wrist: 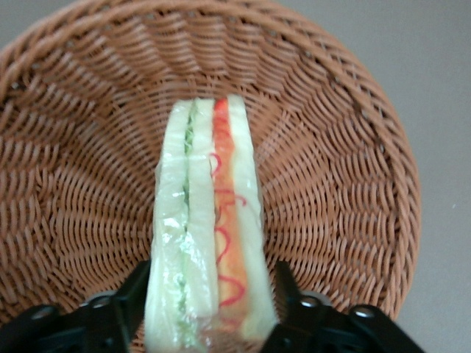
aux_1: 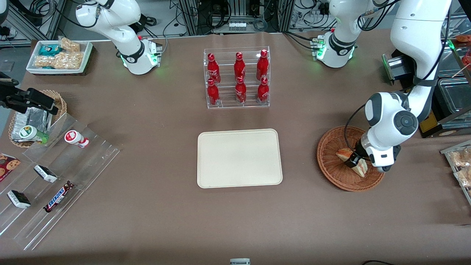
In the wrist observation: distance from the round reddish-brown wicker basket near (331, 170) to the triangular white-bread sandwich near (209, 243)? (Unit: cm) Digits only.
12.5
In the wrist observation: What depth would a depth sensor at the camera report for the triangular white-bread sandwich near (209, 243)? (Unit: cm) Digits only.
12.7
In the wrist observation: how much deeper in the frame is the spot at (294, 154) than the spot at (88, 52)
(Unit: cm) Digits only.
4.5
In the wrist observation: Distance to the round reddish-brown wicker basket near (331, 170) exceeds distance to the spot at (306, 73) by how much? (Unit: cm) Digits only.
3.8
